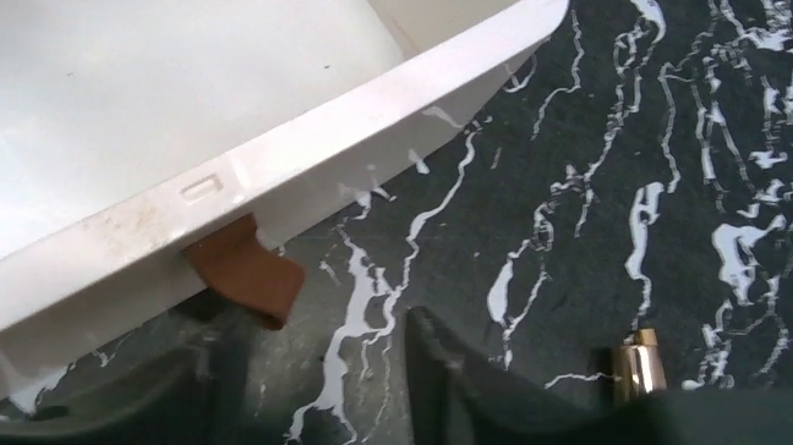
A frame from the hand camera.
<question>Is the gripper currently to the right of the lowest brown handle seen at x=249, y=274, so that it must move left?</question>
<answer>yes</answer>
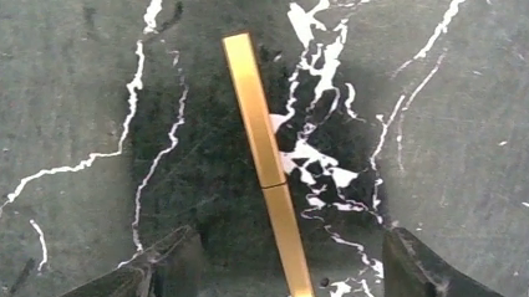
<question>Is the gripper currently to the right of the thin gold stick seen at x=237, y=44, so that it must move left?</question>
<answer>yes</answer>
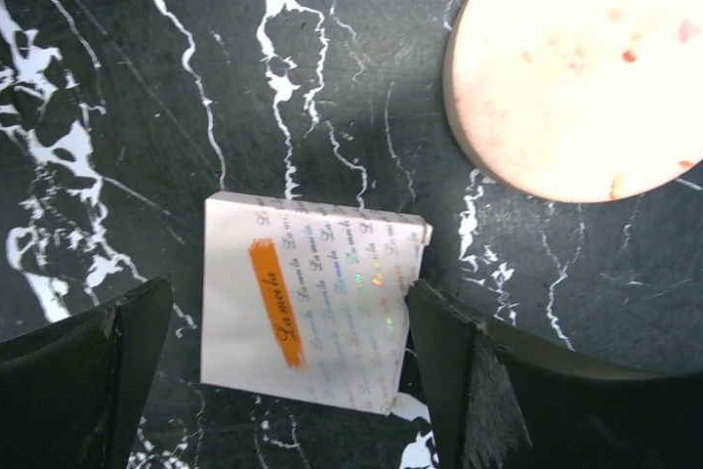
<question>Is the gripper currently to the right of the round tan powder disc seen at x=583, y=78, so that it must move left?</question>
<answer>no</answer>
